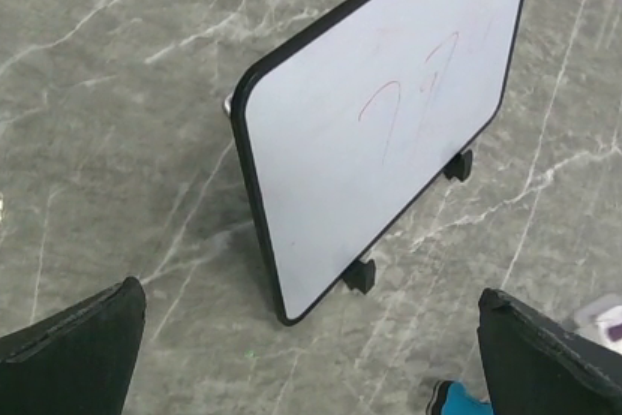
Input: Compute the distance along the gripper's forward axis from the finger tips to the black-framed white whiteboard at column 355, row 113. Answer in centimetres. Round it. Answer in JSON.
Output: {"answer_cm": 19}
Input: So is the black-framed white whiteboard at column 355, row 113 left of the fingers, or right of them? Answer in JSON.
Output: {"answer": "right"}
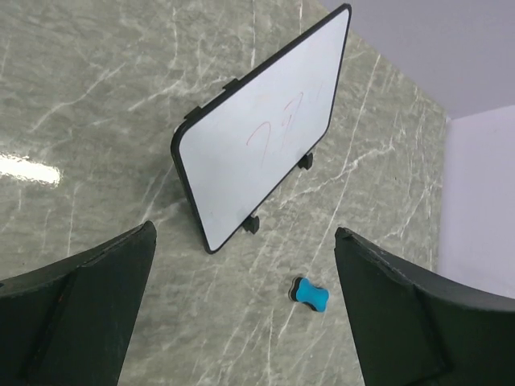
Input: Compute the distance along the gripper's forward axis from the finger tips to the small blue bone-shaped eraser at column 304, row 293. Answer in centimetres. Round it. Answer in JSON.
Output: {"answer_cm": 12}
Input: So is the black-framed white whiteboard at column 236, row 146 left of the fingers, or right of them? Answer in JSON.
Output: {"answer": "left"}
